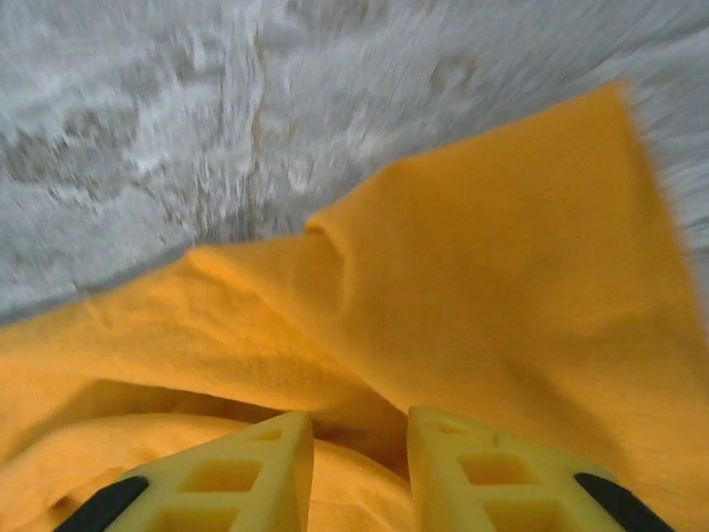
What's the z-distance of the shirt at column 499, row 288 from the camera? Reply in plain English. 0.124 m or so.
In the end effector frame, what up/down move lines me up with the shirt at column 499, row 288? Reply in plain English. Jog 0.013 m up.
how far left-right is the shirt at column 499, row 288 relative to the hand
Reply in plain English. For the shirt at column 499, row 288: 0.040 m to the right.
